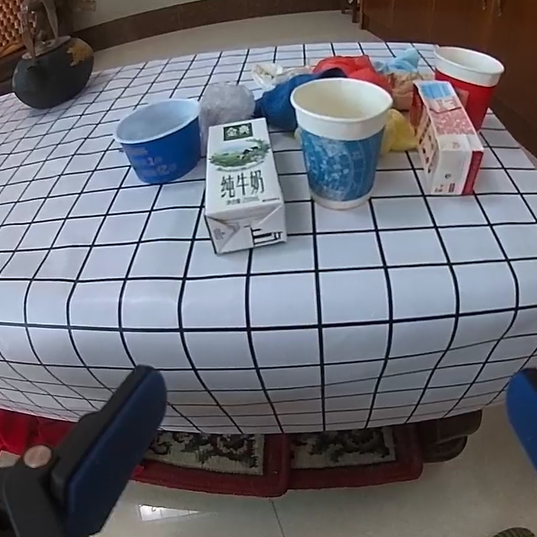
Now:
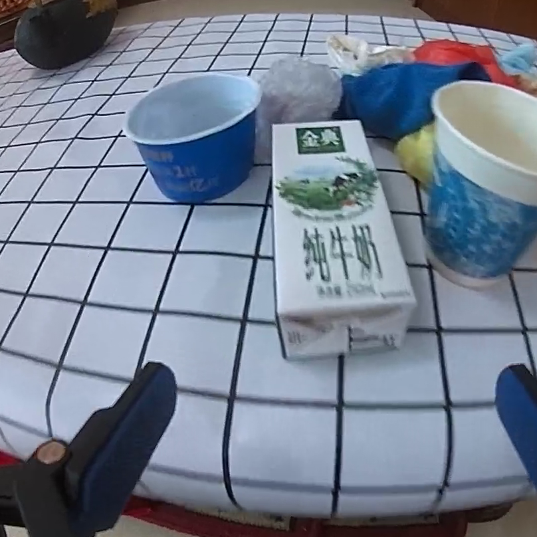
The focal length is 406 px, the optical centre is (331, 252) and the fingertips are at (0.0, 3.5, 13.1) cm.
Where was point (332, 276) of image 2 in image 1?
[235, 195]
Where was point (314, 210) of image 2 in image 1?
[229, 167]
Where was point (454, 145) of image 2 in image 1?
[300, 115]
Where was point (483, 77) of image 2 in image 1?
[339, 75]
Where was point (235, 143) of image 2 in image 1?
[186, 141]
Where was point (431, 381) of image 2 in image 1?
[307, 259]
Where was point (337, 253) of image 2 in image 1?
[240, 184]
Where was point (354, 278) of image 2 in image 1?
[248, 194]
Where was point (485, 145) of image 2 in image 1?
[317, 111]
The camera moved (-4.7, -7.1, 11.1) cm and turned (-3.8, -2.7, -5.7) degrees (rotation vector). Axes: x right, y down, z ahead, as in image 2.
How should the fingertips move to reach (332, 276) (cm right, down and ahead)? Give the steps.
Match in image 1: (235, 195)
Lens distortion: small
Corrected for the turn = (235, 195) rotated by (3.8, 2.7, 5.7) degrees = (261, 160)
Shift in y = 160 − 276 = -116 px
Pixels from centre = 160 − 252 = -92 px
Depth = (focal length × move down − pixels from centre × move ahead) / shift = (406 × (-7.1) − (-92) × 11.1) / (-116) = (-2882.6 − (-1021.2)) / (-116) = -1861.4 / (-116) = 16.0 cm
Right of the camera = (x − centre x) × depth / focal length = (332 − 331) × 16.0 / 406 = 0.0 cm
Down from the camera = (y − centre y) × depth / focal length = (276 − 252) × 16.0 / 406 = 0.9 cm
Offset = (right, down, depth) − fingertips = (0.0, 0.9, 16.0) − (0.0, 3.5, 13.1) = (0.0, -2.6, 2.9) cm
Between the fingers? no
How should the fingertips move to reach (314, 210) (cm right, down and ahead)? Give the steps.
Match in image 1: (229, 167)
Lens distortion: too large to triangulate
Depth by eye ≈ 17.9 cm
Right of the camera = (x − centre x) × depth / focal length = (314 − 331) × 17.9 / 406 = -0.7 cm
Down from the camera = (y − centre y) × depth / focal length = (210 − 252) × 17.9 / 406 = -1.9 cm
Offset = (right, down, depth) − fingertips = (-0.7, -1.9, 17.9) − (0.0, 3.5, 13.1) = (-0.7, -5.4, 4.8) cm
Between the fingers? no
